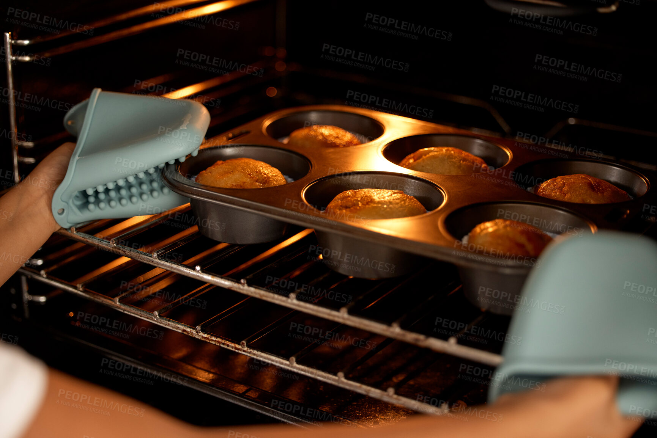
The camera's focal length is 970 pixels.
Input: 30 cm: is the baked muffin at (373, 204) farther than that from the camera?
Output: Yes
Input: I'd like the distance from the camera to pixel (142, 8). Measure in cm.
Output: 74.8 cm
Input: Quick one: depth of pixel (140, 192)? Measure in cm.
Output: 65.4 cm
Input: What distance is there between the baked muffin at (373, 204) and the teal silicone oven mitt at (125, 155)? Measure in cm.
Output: 16.1 cm
